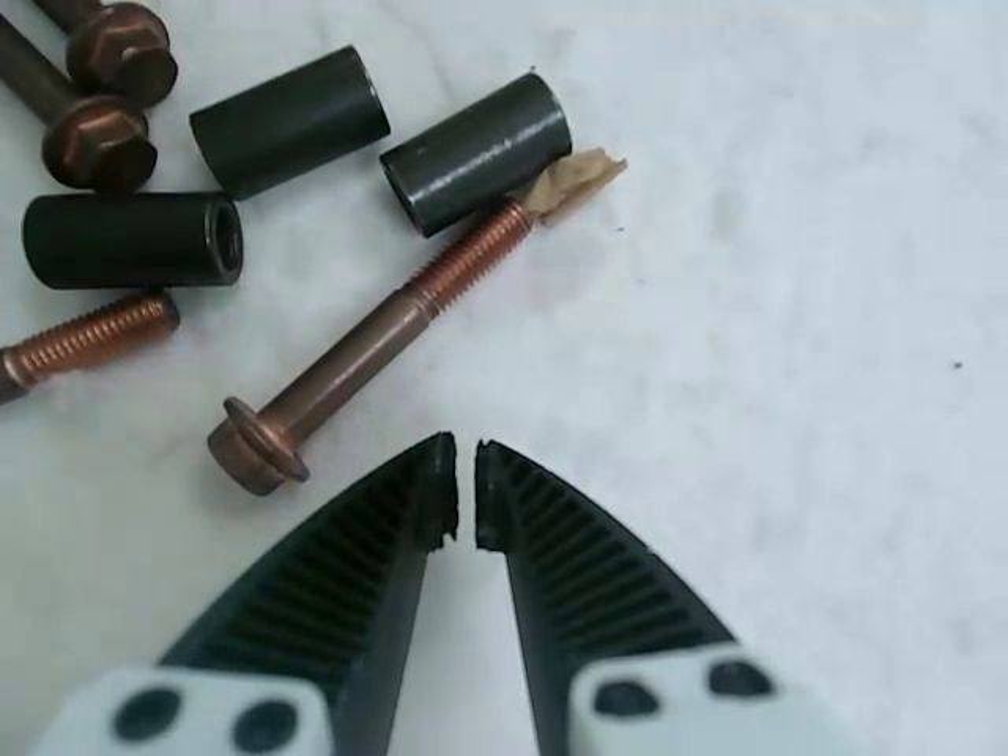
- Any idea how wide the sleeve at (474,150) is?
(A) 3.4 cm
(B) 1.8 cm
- B
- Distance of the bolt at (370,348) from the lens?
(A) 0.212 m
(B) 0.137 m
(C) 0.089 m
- B
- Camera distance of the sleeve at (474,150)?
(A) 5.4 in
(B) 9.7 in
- A
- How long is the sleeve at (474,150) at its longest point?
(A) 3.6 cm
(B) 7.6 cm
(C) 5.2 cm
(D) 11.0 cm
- A
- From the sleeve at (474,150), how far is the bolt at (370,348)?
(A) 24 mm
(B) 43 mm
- B
